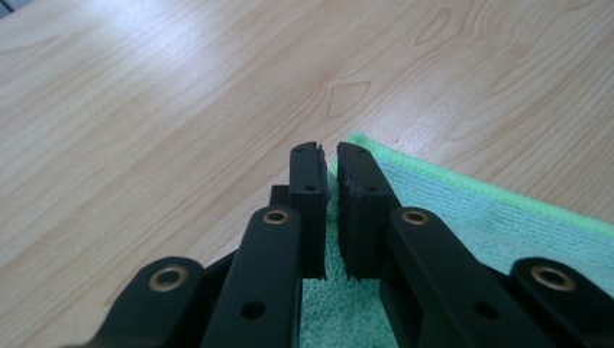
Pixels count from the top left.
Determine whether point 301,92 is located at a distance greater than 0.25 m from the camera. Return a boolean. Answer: false
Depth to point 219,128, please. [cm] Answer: approx. 15.9 cm
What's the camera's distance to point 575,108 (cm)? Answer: approx. 15.0 cm
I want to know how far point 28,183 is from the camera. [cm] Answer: approx. 15.4 cm
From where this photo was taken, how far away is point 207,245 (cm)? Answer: approx. 13.4 cm
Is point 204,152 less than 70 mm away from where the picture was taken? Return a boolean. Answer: false
